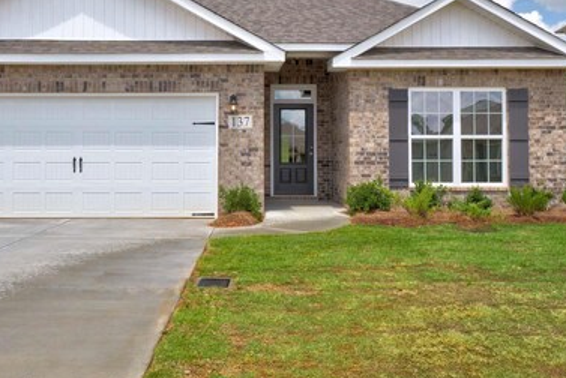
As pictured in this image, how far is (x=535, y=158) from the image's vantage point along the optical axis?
12597 millimetres

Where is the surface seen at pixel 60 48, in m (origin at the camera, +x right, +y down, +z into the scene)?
(-4.20, -2.65, 11.19)

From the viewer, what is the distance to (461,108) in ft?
40.9

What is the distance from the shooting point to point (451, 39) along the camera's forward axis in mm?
12698

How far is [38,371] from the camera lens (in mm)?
4080

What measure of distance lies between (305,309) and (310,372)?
151cm

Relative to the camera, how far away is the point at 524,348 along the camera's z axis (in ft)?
15.0

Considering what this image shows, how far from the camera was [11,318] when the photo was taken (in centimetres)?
526

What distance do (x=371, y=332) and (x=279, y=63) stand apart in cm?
785

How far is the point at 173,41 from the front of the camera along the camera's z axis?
11745 mm

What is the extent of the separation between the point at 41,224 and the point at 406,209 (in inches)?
264

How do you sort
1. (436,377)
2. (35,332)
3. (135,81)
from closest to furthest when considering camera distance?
(436,377) < (35,332) < (135,81)

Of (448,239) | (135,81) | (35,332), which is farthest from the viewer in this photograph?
(135,81)

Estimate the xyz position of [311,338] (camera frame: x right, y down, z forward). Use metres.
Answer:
(0.21, 1.12, 4.76)

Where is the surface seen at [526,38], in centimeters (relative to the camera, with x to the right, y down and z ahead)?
(504, -315, 1278)

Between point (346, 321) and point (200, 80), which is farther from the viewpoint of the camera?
point (200, 80)

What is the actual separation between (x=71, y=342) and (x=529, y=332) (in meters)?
3.53

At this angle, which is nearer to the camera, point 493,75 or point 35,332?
point 35,332

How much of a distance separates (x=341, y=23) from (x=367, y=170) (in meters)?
3.72

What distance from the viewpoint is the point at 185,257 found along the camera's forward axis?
7.96 meters

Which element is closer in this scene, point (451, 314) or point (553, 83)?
point (451, 314)

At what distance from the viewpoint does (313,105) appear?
1448 centimetres

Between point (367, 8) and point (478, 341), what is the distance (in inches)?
457
